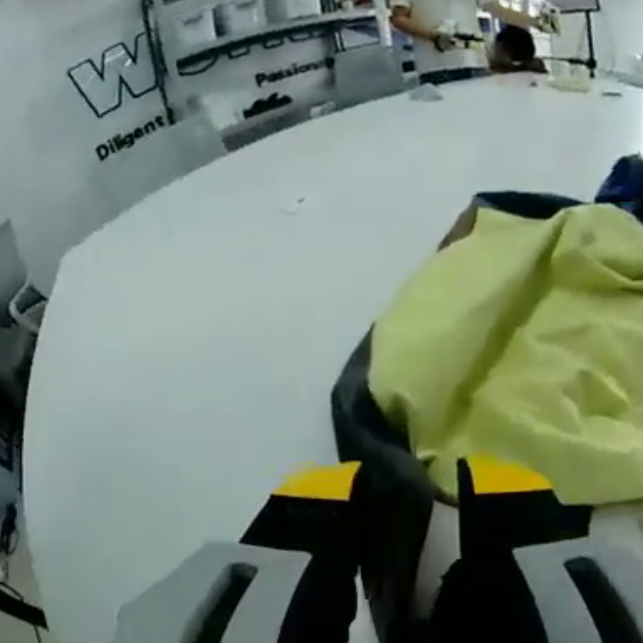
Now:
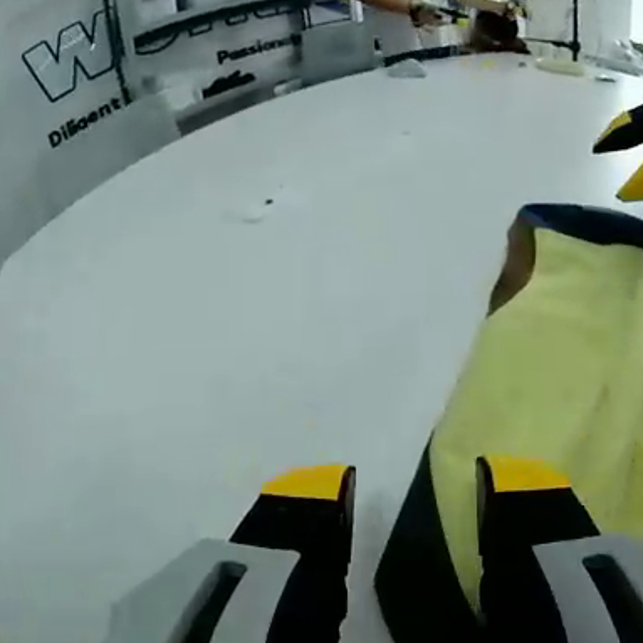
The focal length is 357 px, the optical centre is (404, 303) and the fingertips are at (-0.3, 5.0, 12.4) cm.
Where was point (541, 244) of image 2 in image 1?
[481, 219]
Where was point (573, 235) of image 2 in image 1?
[510, 212]
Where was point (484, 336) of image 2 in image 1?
[407, 288]
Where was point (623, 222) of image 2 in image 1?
[558, 201]
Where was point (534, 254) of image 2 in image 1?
[473, 226]
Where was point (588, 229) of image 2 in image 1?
[525, 207]
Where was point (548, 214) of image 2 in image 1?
[494, 198]
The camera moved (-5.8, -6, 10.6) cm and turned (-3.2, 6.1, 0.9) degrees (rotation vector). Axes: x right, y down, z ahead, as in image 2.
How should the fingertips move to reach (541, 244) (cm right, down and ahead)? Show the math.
Match in image 1: (481, 219)
Lens distortion: small
With the camera's turn undone = (481, 219) rotated by (3.2, -6.1, -0.9) degrees = (441, 198)
Disparity in x = 441 - 541 = -100 px
Pixels from centre = 441 - 404 = 37 px
Depth = (focal length * move right - pixels from centre * move ahead) / disparity = (357 * (-5.8) - 37 * 10.6) / (-100) = (-2070.6 - 392.2) / (-100) = -2462.8 / (-100) = 24.6 cm
Right of the camera ≈ 10.0 cm
Down from the camera ≈ -4.3 cm
Offset = (right, down, depth) - fingertips = (10.0, -4.3, 24.6) - (-0.3, 5.0, 12.4) = (10.3, -9.3, 12.2) cm
Between the fingers? no
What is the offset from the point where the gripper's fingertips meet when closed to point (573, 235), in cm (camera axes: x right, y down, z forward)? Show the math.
Match in image 1: (510, 212)
Lens distortion: too large to triangulate
Depth ≈ 24.6 cm
Right of the camera ≈ 12.8 cm
Down from the camera ≈ -5.1 cm
Offset = (right, down, depth) - fingertips = (12.8, -5.1, 24.6) - (-0.3, 5.0, 12.4) = (13.1, -10.1, 12.2) cm
Between the fingers? no
